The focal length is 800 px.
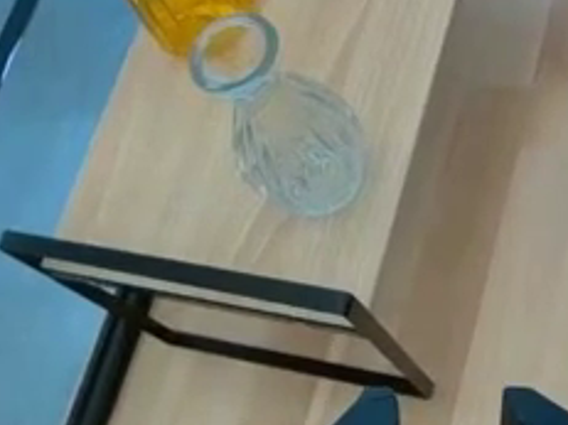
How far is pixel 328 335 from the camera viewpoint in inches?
21.06

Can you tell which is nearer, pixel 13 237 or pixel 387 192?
pixel 387 192

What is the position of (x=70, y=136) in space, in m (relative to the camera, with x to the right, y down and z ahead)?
(-0.481, -0.169, 1.897)

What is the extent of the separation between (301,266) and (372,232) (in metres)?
0.04

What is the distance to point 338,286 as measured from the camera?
0.39m

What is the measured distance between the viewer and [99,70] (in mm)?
1961

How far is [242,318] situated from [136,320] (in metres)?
0.08

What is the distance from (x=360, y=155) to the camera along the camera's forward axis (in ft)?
1.28

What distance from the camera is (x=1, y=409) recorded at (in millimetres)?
1633

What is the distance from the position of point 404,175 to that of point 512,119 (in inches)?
7.56

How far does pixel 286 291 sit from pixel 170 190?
11.8 centimetres

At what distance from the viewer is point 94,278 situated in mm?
419

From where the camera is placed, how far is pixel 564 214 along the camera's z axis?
0.51m

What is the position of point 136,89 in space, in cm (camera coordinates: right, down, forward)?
(-8.5, -7.2, 49.0)

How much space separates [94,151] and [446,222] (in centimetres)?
23.2

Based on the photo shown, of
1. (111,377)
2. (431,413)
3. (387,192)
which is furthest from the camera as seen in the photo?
(111,377)

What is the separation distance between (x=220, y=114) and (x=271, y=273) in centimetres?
10.8

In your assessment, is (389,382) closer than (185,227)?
No

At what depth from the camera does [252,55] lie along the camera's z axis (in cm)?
33.0

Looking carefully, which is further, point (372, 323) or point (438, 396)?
point (438, 396)

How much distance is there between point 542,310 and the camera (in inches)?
19.26

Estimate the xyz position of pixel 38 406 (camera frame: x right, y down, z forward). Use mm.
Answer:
(-481, 385, 1599)

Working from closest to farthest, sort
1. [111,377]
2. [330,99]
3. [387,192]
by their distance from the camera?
[330,99] < [387,192] < [111,377]
